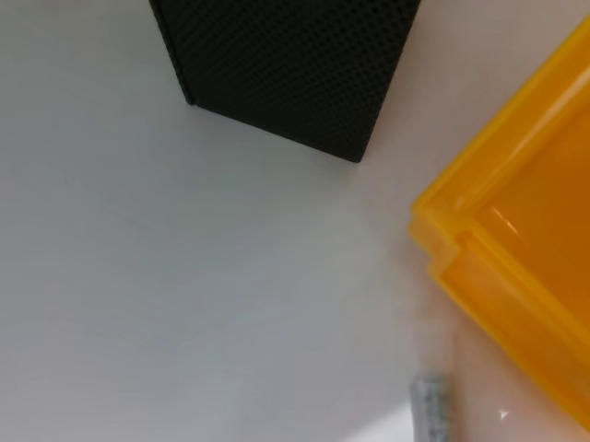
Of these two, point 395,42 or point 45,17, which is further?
point 45,17

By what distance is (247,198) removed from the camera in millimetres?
208

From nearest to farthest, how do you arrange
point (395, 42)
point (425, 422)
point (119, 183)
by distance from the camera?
point (395, 42) < point (425, 422) < point (119, 183)

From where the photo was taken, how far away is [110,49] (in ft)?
0.729

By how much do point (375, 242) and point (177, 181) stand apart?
0.253 feet

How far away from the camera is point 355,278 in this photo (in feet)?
0.662

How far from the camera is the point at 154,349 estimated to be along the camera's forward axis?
0.193 m

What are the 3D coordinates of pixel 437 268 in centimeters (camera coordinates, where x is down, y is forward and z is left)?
(1.4, 16.4, -4.0)

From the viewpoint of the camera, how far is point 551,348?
149 millimetres

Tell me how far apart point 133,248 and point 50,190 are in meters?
0.038

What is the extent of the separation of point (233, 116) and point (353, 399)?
112 mm

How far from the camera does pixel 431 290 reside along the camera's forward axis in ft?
0.661

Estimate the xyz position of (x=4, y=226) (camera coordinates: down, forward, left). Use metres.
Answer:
(0.001, 0.202, 0.106)

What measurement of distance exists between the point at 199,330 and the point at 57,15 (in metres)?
0.139

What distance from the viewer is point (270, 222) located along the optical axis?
206 millimetres

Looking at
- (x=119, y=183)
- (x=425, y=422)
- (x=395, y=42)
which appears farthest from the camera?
(x=119, y=183)

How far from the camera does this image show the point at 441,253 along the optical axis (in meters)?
0.155

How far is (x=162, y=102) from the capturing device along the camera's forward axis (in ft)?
0.712

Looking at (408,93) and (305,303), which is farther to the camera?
(408,93)

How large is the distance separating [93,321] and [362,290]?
0.311 ft

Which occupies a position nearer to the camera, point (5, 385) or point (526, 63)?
point (5, 385)

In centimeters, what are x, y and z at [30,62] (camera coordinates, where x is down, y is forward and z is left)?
(-6.2, 22.0, 10.5)

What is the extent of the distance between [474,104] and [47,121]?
0.165 meters
